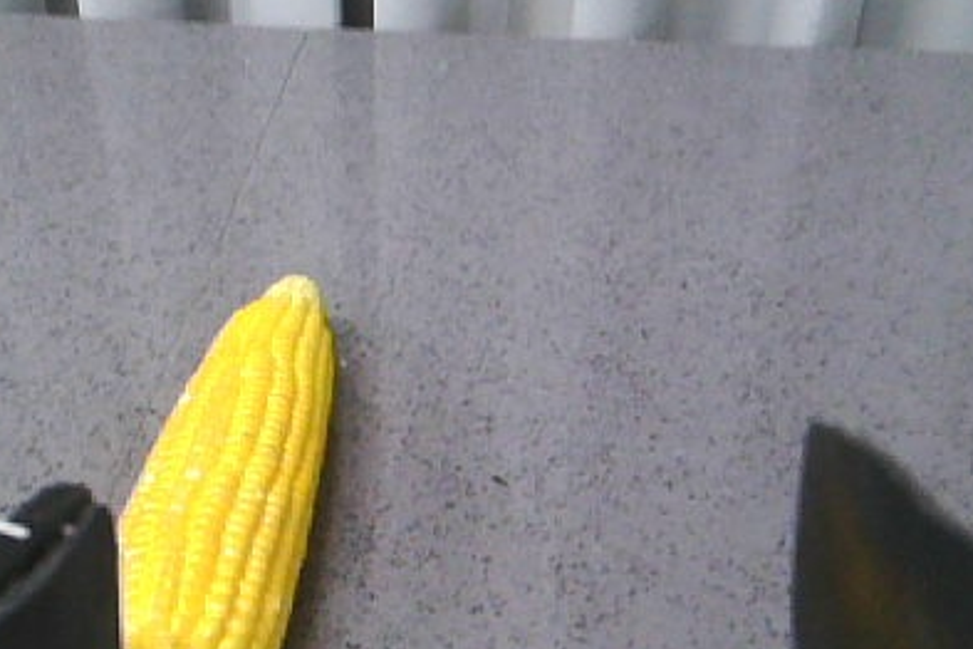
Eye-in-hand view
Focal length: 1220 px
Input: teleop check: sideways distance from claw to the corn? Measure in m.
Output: About 0.060 meters left.
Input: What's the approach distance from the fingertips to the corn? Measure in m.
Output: Roughly 0.183 meters.
